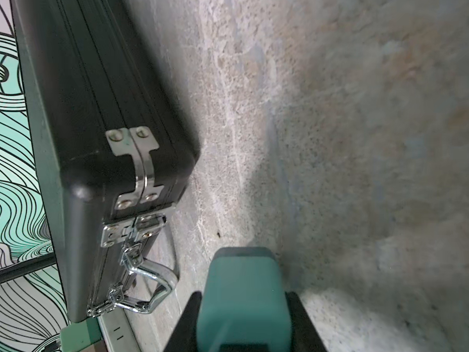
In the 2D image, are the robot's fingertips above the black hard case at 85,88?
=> no
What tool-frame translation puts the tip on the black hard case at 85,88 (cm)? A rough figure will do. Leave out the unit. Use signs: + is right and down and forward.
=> [-8, -6, 7]
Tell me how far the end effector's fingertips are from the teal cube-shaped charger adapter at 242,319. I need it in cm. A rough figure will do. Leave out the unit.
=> 3
